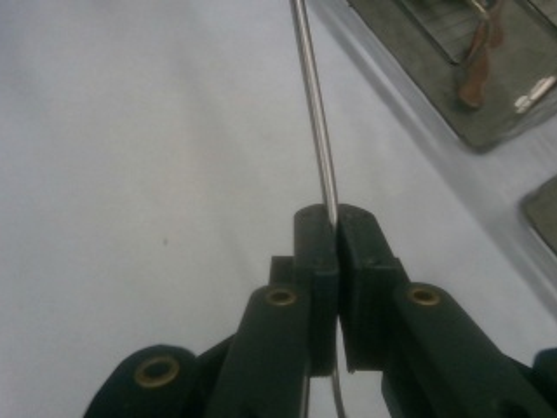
Estimate, in the real 3D scene, the distance from pixel (218, 154) to pixel (162, 249). A rough figure will do. 2 inches
Please verify whether the lens is less than 4 inches from pixel (235, 230). Reply YES or NO. NO
Which is the more distant of pixel (9, 87) and pixel (368, 300)? pixel (9, 87)
